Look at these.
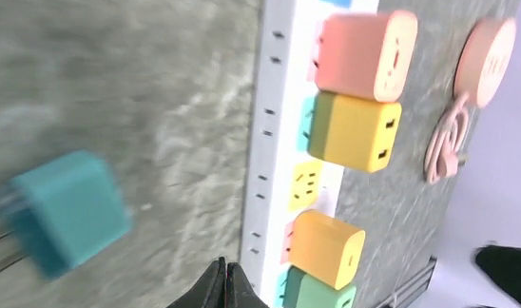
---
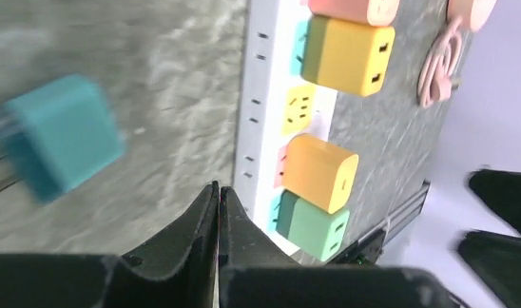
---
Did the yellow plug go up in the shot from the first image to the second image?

yes

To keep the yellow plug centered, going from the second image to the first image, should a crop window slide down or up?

down

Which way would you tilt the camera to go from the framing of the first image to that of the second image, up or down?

down

